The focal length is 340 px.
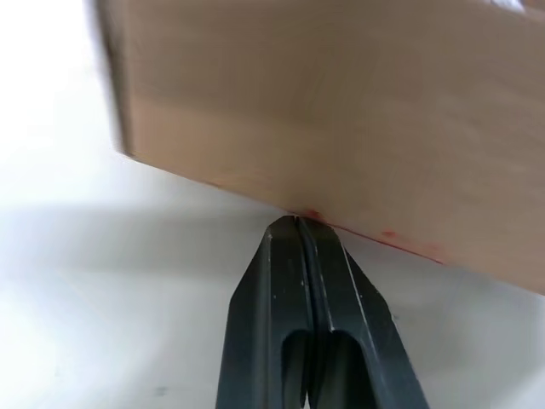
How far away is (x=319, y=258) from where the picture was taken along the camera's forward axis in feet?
0.22

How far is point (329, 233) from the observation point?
0.07m

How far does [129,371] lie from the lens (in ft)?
0.26

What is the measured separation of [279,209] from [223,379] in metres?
0.04

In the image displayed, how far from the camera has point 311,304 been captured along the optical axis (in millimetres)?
62

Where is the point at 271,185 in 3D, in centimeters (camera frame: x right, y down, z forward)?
(0.0, -0.5, 7.4)

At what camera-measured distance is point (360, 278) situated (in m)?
0.07

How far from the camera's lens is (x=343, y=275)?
0.217 feet

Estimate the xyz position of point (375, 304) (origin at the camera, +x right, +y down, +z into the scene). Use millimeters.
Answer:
(19, 18, 62)

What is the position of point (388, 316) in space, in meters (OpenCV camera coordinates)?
(0.021, 0.020, 0.061)

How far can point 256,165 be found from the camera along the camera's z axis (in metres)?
0.07

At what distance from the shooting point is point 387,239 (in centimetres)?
8.2

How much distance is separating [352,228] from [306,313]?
0.092 feet

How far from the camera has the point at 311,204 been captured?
0.08 m

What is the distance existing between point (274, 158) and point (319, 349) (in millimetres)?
37

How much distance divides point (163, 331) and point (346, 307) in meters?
0.05
